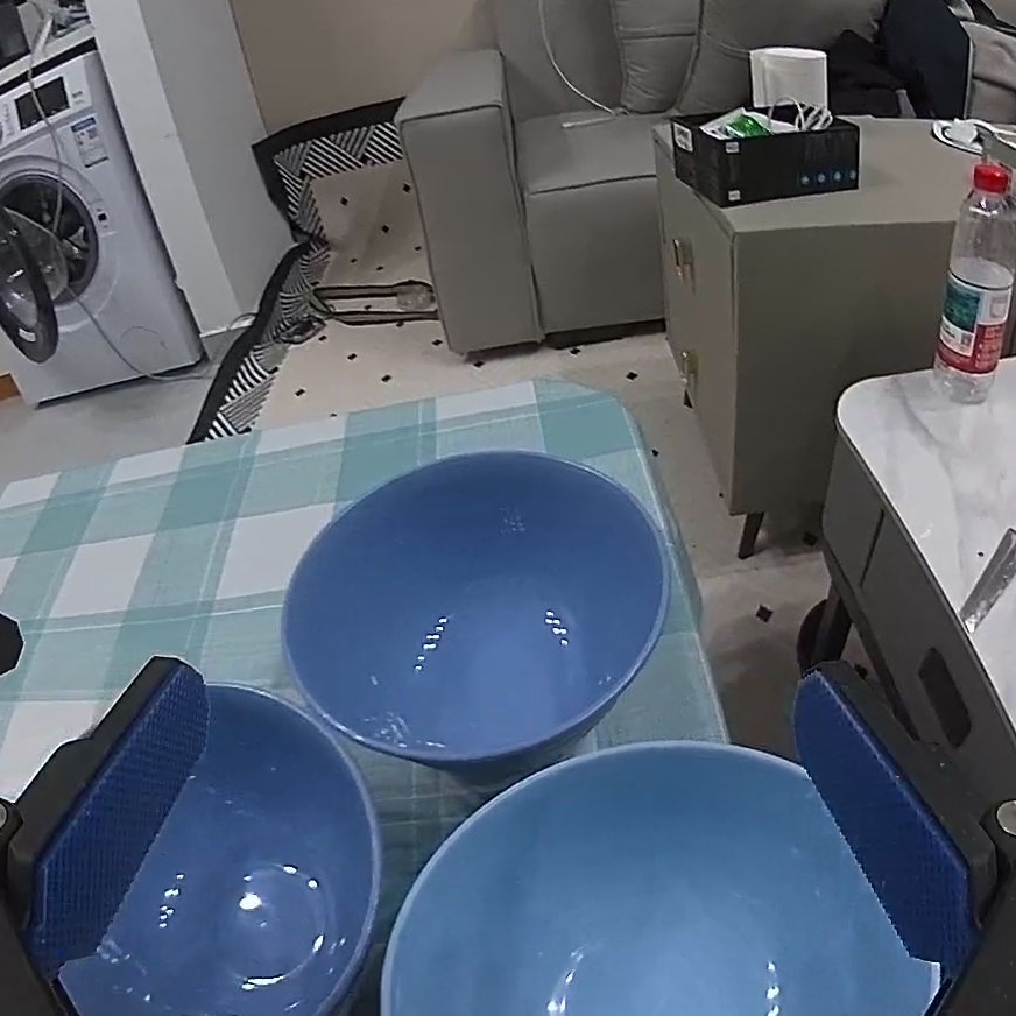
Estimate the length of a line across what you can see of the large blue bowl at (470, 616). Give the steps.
True span ≈ 16.5 cm
Edge pixels: (288, 661), (665, 560)
Span in pixels = √((665 − 288)² + (661 − 560)²) = 390 px
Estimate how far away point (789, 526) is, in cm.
98.2
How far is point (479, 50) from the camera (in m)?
1.600
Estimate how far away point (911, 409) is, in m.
0.590
